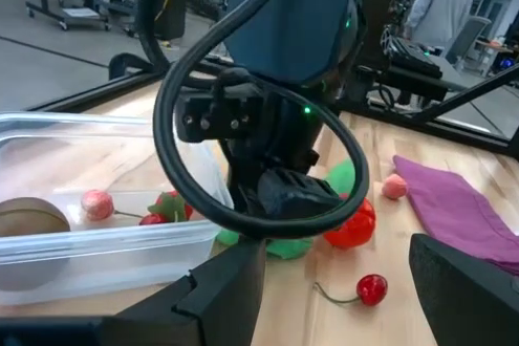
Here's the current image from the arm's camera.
After a 180-degree roll of the camera about its lens axis, is the brown ball at pixel column 24, row 216 pictured to the left or right of the cherry at pixel column 371, row 285?
A. left
B. right
B.
If this picture were rotated 90 degrees counterclockwise, which of the brown ball at pixel column 24, row 216 or the cherry at pixel column 371, row 285 would be further left?
A. the cherry
B. the brown ball
B.
If someone looked at this image through the back of the sheet, on which side of the brown ball at pixel column 24, row 216 would they see the cherry at pixel column 371, row 285, right or left?
A. left
B. right
A.
If you pull the tupperware at pixel column 47, row 156 toward the centre of the photo, on which side of it are you, left or right?
A. right
B. left
A.
